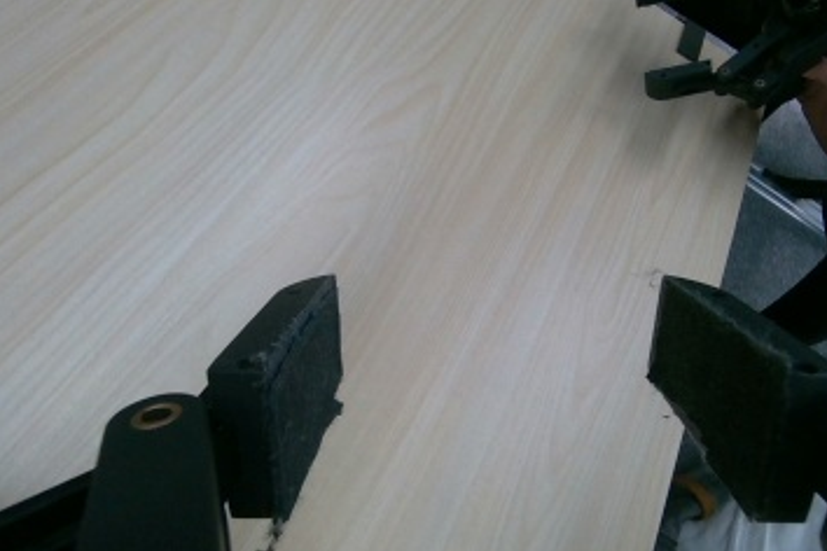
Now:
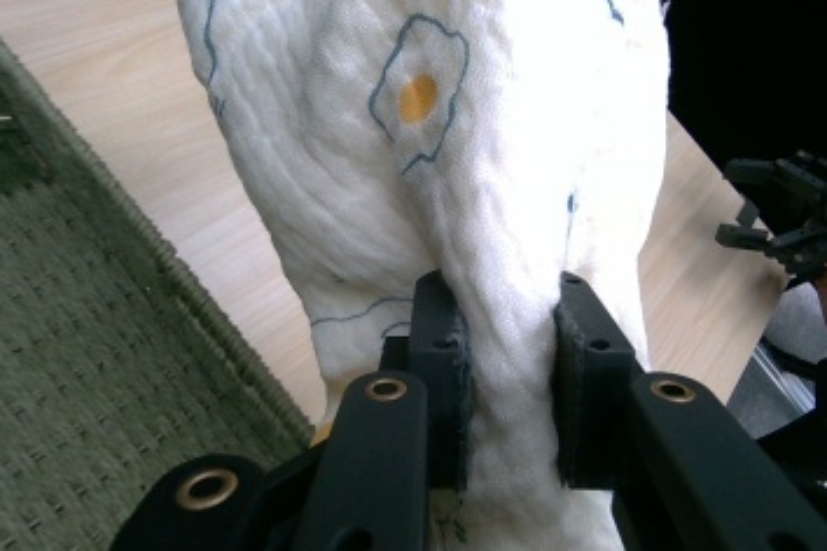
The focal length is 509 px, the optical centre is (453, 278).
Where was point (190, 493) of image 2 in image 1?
on the gripper
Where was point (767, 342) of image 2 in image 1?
[769, 173]
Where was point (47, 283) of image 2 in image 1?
out of view
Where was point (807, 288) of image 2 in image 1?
[794, 103]
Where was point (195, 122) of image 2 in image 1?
out of view
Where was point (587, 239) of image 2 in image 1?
out of view
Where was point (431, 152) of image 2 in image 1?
out of view
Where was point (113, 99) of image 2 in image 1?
out of view
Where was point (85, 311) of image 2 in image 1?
out of view
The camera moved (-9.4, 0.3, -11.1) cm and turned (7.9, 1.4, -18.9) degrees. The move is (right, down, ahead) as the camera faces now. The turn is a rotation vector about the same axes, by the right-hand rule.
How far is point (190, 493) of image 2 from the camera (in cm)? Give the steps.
In image 1: it moves with the camera, so can't triangulate
Depth ≈ 5.6 cm
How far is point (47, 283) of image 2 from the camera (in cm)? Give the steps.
In image 1: out of view, so can't triangulate
Depth ≈ 26.2 cm
